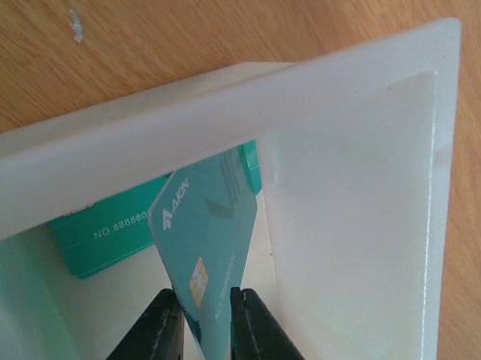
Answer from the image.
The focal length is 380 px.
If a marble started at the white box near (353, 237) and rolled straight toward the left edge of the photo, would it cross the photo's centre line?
yes
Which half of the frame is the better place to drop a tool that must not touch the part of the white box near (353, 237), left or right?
left
